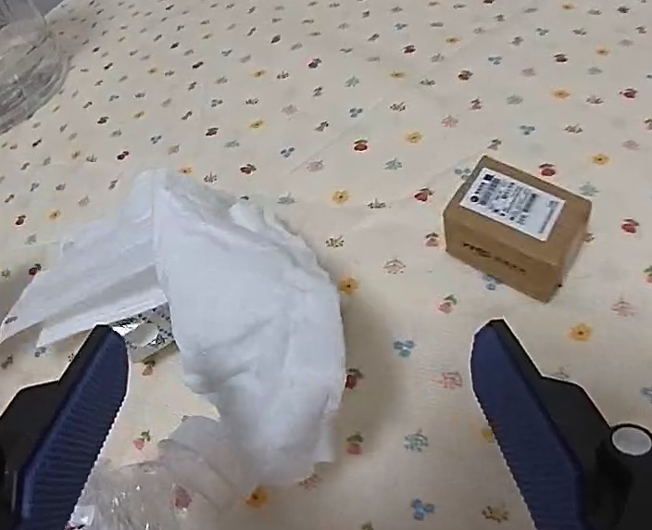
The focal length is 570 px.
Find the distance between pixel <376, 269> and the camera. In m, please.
Approx. 0.222 meters.
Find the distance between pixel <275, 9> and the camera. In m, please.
Approx. 0.374 meters.
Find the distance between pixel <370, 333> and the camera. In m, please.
Approx. 0.206 meters.
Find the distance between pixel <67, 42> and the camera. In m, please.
Approx. 0.439 meters.
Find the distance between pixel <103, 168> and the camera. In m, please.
Approx. 0.306 meters.
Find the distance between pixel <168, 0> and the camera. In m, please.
Approx. 0.443 meters.
